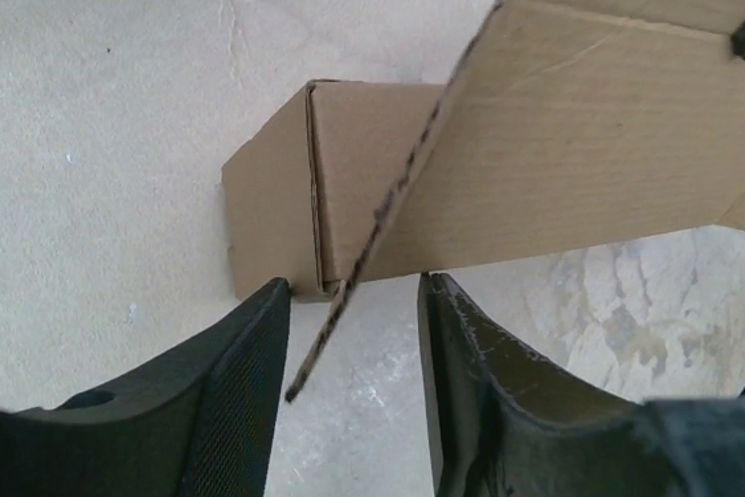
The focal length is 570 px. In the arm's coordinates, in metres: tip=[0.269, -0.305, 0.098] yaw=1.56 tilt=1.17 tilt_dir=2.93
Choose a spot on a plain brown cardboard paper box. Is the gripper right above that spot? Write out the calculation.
Plain brown cardboard paper box: pixel (612, 134)
Going straight down, the gripper lands at: (361, 282)
Offset right in the image ~ 0.047 m
Offset up in the image ~ 0.034 m
Image right, in the arm's axes = (cos(yaw), sin(yaw)) = (cos(1.56), sin(1.56)) = (0.011, 1.000)
Image up, in the arm's axes = (-sin(yaw), cos(yaw)) = (-1.000, 0.011)
Move = offset right * image right + offset up * image up = 0.047 * (0.011, 1.000) + 0.034 * (-1.000, 0.011) = (-0.033, 0.047) m
New position = tip + move = (0.269, -0.305) + (-0.033, 0.047) = (0.236, -0.258) m
Length of the move = sqrt((-0.033)**2 + 0.047**2) = 0.057 m
Lined up (within 0.02 m)? 0.057 >= 0.02, so no
